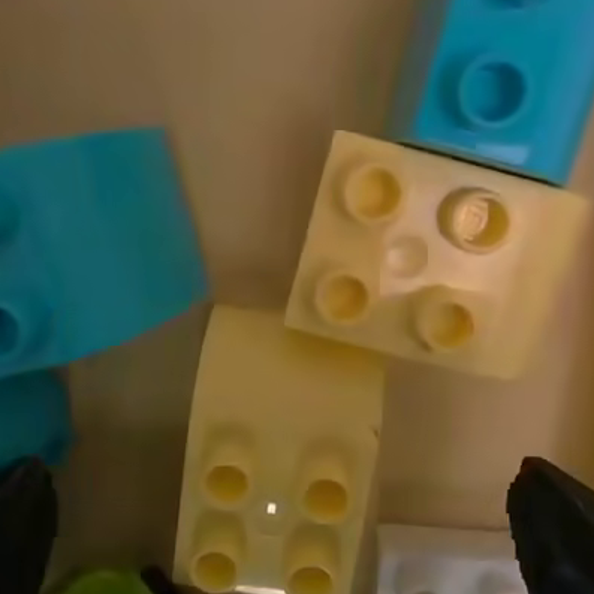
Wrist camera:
How big is the gap between the gripper tips and the square pale yellow block located at x=418, y=252? Measure in cm. -> 4.5 centimetres.
Distance and direction, both horizontal and vertical, from the gripper's aim to the white block located at x=448, y=579? Measure in cm. -> Right by 3.3 centimetres, down by 2.8 centimetres.
how far ahead of the gripper tips is the curved pale yellow block located at x=283, y=455 along its axis
Measure in cm. -> 0.7 centimetres.
